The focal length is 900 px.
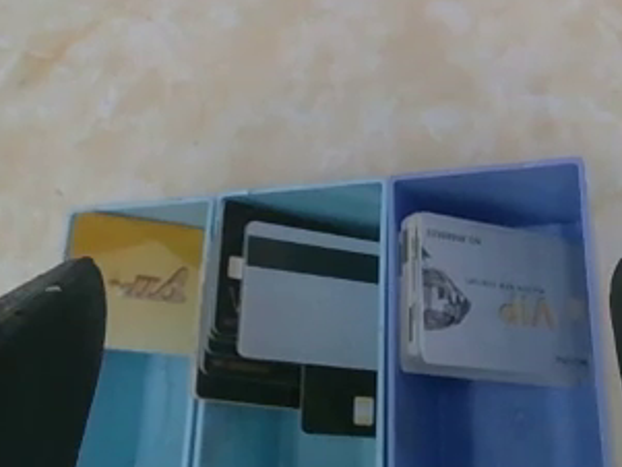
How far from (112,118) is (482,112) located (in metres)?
0.208

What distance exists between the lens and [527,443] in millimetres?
367

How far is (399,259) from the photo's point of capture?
0.338m

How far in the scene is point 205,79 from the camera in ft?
1.592

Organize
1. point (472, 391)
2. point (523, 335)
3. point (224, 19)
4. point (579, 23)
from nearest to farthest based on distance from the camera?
point (523, 335), point (472, 391), point (579, 23), point (224, 19)

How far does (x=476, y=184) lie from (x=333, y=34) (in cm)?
15.8

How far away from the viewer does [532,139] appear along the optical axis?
405mm

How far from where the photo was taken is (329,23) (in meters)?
0.466

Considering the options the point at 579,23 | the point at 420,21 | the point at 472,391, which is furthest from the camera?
the point at 420,21

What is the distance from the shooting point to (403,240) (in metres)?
0.339

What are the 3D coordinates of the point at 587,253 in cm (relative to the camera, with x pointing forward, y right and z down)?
(30.9, 9.7, 0.7)

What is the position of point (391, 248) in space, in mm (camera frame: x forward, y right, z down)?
(337, 31, 5)

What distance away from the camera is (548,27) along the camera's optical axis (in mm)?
418

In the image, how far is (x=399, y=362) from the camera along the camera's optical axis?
328 millimetres

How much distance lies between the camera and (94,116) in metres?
0.507

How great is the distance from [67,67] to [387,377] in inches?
11.94

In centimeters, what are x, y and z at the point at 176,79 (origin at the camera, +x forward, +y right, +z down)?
(49.3, -7.3, -8.5)

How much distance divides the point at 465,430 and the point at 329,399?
60mm

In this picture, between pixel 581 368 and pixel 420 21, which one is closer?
pixel 581 368

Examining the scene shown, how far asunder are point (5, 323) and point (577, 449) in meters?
0.295

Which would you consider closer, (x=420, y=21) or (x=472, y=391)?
(x=472, y=391)

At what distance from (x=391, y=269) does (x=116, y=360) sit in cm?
15.1
